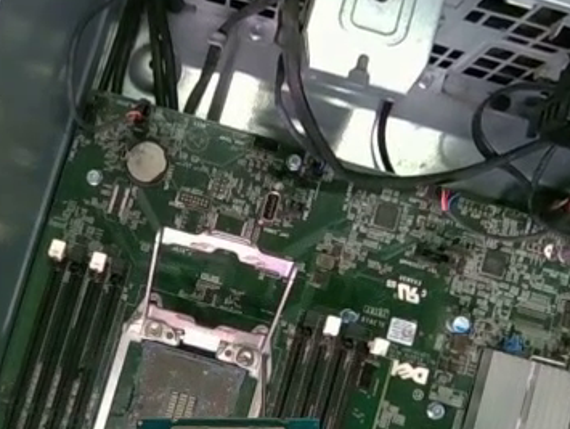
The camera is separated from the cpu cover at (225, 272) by 12.4in.
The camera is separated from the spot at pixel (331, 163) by 11.9in.
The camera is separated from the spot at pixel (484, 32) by 11.9in.
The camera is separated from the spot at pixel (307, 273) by 12.6in.
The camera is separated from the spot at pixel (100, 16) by 12.1in.
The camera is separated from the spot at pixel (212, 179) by 12.6in.
